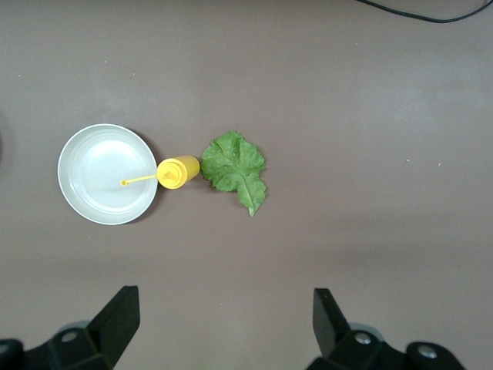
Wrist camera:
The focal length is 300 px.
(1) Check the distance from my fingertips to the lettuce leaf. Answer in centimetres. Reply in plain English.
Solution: The distance separating the lettuce leaf from the fingertips is 43.7 centimeters.
